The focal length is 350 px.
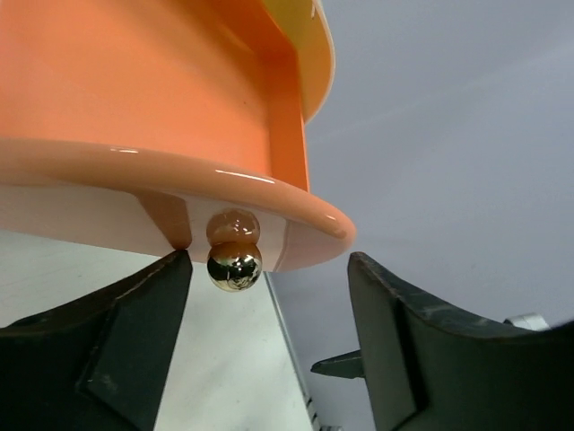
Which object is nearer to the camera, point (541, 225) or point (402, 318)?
point (402, 318)

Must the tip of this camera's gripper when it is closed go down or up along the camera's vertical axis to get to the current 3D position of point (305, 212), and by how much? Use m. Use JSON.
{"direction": "up", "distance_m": 0.019}

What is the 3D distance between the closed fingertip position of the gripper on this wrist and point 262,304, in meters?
0.39

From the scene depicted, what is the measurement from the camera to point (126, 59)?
0.15 metres

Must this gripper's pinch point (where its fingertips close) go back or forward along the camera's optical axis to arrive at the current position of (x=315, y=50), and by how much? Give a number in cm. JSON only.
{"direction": "forward", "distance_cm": 5.9}

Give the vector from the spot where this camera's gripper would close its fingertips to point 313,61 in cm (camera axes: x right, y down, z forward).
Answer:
(2.6, -11.4, 6.8)

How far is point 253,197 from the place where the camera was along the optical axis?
0.329ft

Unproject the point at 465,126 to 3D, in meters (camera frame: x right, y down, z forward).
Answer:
(0.256, -0.128, 0.481)

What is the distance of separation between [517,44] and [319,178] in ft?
1.02

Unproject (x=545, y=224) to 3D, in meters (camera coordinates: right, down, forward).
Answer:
(0.353, 0.008, 0.463)

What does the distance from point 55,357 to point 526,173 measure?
550 mm

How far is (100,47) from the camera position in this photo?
141mm

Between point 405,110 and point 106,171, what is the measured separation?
0.50 m

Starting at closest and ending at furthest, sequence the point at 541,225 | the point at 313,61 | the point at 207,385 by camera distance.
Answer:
the point at 313,61 → the point at 207,385 → the point at 541,225

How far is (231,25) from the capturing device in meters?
0.22

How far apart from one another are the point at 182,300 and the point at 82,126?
7.6 centimetres

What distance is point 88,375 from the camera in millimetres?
75

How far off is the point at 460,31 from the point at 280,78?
1.165 feet

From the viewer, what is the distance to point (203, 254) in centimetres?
15.5

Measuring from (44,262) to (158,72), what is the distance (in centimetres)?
19.1

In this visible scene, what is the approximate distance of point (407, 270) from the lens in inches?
21.31

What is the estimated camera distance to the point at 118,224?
109 millimetres

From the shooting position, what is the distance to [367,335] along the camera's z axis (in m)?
0.12

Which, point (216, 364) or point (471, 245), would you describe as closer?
point (216, 364)

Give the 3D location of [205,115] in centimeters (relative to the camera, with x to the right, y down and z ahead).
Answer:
(-4.2, -5.8, 19.8)

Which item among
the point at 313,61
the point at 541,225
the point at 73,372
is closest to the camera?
the point at 73,372

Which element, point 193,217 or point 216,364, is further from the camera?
point 216,364
